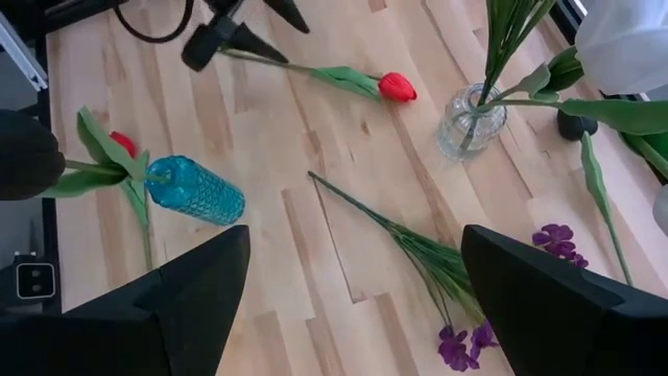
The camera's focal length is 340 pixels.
After img = np.flipud(img), which side of the purple flower seen at [457, 359] is the green leaf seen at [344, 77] on, right or left? -> left
If a tool must reach the green leaf from the side not facing the purple flower seen at [457, 359], is that right or left, from the camera's view? -> left
